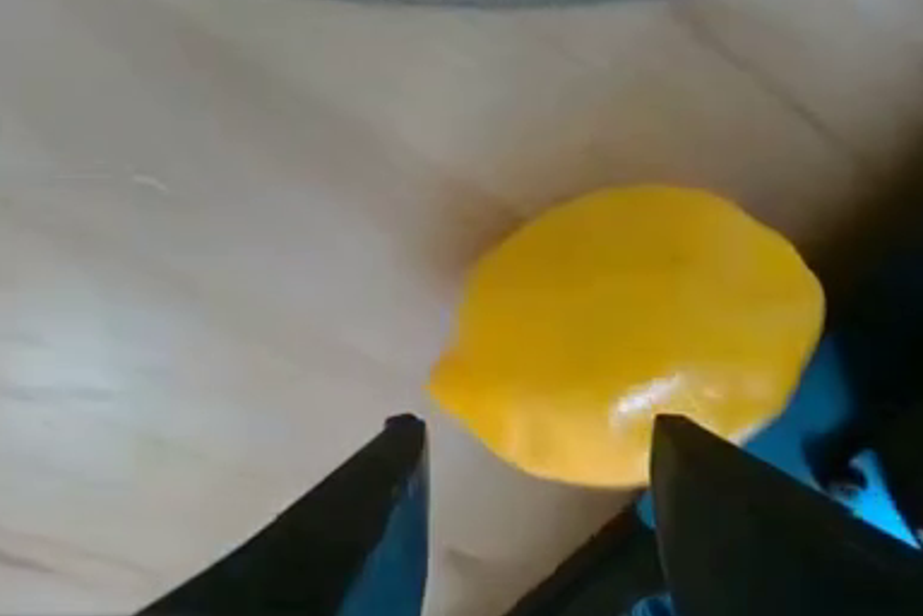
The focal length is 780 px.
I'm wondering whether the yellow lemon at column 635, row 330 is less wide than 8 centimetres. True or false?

True

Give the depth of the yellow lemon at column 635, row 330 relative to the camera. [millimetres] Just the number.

129

